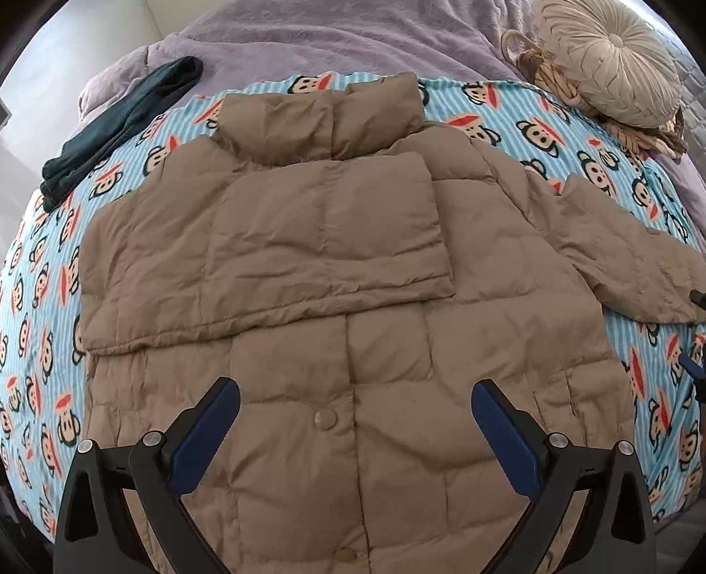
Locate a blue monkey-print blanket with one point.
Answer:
(32, 307)

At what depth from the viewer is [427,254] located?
0.210m

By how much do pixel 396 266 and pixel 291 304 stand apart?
0.269 feet

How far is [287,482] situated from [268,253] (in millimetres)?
163

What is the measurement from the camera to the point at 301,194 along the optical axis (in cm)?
22.1

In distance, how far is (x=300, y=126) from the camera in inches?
9.53

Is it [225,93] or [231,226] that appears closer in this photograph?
[231,226]

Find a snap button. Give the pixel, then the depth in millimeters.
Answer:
(325,418), 164 millimeters

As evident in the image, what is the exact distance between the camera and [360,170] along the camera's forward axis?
0.232 metres

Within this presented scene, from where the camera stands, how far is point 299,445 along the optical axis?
15.5 cm

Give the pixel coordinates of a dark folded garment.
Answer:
(126, 118)

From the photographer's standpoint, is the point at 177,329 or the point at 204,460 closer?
the point at 204,460

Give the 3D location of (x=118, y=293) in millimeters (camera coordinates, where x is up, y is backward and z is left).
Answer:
(-3, -188, 216)

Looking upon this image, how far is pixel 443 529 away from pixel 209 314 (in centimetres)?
22.8

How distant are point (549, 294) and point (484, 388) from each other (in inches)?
6.03

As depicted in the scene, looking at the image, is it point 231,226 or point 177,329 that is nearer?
point 177,329

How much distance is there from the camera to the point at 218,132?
0.843ft

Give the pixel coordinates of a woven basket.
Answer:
[558, 91]

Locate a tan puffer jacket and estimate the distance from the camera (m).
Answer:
(351, 272), 0.203 m

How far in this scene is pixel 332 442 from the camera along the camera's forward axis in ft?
0.514

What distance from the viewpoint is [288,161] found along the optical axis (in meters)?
0.253

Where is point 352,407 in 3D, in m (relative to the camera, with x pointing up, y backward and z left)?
(-0.078, -0.168, 0.000)

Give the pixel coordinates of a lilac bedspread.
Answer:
[329,33]
